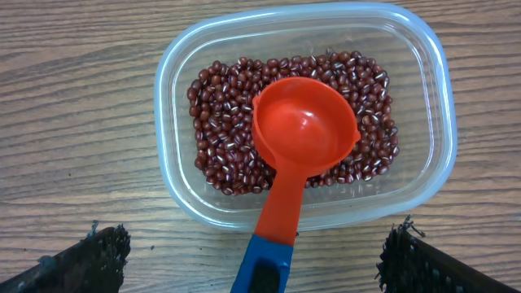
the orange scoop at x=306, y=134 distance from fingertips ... 3.8 in.
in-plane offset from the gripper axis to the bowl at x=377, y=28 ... Right: 2.7 in, up: 2.7 in.
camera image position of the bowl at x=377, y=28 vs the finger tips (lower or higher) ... Higher.
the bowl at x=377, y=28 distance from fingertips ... 5.3 in.
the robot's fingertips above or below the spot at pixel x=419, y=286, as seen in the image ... Above.
